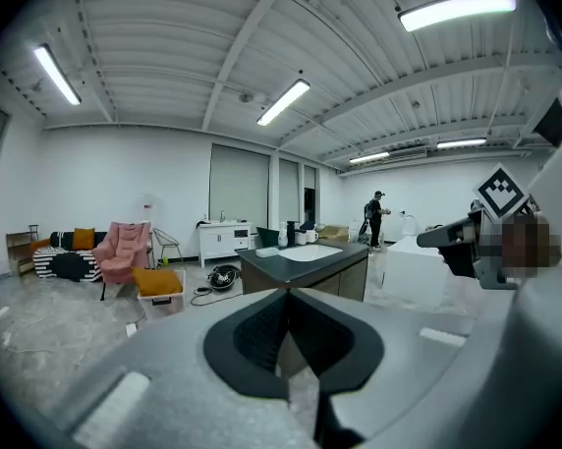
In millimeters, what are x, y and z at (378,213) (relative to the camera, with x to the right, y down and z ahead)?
(2366, -247, 3174)

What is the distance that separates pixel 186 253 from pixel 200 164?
6.258ft

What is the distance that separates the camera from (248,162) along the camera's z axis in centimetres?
359.6

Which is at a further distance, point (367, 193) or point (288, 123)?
point (367, 193)

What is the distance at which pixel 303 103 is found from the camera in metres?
2.144

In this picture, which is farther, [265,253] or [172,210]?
[172,210]

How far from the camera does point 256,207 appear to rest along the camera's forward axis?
3.797m

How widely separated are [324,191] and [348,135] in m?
2.223

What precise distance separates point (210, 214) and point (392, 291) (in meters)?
3.535

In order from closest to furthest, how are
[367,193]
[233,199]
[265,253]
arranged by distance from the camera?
[265,253] → [233,199] → [367,193]

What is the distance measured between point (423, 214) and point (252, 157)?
5285mm

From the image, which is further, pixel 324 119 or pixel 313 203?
pixel 313 203

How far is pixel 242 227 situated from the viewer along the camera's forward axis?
2937mm

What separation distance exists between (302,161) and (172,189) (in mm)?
3680

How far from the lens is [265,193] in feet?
12.908

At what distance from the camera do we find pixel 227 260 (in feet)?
9.754

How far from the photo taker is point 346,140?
3037 millimetres

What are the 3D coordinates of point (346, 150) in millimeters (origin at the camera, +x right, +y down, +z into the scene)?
(1930, -2184, 3861)

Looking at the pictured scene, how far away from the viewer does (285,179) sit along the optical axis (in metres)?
4.249

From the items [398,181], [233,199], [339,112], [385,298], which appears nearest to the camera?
[385,298]

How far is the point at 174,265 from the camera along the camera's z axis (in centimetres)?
246.6

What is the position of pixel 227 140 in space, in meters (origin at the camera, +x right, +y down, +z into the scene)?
(-1.297, -2.012, 3.139)

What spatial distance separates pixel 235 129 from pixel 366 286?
3.973 m
